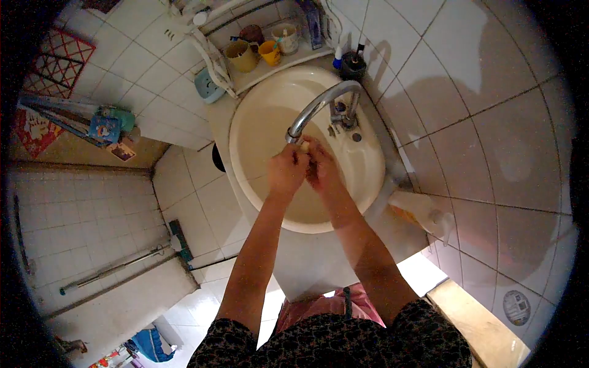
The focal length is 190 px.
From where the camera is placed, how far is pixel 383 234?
1.749ft

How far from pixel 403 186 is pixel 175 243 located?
164.0cm

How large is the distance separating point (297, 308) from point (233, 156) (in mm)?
564

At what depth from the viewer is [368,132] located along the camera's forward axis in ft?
1.688

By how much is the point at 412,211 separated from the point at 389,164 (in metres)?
0.169

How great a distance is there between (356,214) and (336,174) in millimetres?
92

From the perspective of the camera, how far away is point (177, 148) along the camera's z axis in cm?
140.0

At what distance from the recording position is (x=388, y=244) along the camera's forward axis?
0.536 metres

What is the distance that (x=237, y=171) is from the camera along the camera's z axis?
1.960 feet

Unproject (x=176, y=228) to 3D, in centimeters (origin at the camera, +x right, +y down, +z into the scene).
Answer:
(-101.8, 39.9, 135.8)

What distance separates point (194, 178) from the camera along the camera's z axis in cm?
137.3

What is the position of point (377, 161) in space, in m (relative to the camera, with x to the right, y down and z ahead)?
(0.239, -0.058, 0.519)

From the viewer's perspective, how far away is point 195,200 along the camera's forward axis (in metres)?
1.372

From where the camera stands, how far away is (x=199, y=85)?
57.8 centimetres

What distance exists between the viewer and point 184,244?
1327 mm

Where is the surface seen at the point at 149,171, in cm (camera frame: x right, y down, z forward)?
(-136.0, -9.8, 136.8)

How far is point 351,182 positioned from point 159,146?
1.620m

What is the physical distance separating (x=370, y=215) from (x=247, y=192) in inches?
15.39
